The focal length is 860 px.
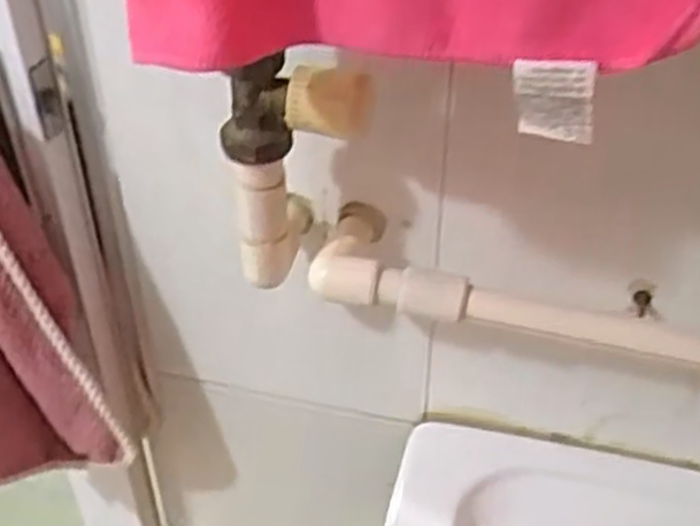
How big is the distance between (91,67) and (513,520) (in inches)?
18.01

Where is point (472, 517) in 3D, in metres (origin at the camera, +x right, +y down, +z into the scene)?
(0.092, 0.191, 0.658)

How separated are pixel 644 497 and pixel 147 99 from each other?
47.4 cm

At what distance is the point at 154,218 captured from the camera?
2.264 feet

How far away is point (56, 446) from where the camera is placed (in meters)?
0.756

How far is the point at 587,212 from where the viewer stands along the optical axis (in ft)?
2.351

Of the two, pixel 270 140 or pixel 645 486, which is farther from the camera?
pixel 645 486

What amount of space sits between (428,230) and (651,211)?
22.0cm

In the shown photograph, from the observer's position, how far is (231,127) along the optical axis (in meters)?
0.513

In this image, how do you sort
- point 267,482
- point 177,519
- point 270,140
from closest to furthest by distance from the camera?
point 270,140
point 267,482
point 177,519

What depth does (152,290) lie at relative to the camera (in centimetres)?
73.9

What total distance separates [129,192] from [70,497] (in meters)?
0.432

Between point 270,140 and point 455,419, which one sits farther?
point 455,419

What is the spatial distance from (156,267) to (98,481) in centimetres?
31.7

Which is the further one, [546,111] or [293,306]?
[293,306]

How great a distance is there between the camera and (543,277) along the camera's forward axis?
606 mm

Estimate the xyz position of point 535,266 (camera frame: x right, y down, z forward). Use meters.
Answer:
(0.128, 0.002, 0.609)

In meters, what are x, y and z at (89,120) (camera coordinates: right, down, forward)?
(-0.201, -0.110, 0.653)

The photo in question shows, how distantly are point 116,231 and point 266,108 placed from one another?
26.5cm

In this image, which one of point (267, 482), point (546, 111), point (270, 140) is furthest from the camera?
point (267, 482)

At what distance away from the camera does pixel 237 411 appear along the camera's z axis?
0.795 metres

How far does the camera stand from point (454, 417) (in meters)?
0.718

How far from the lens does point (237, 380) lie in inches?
30.20
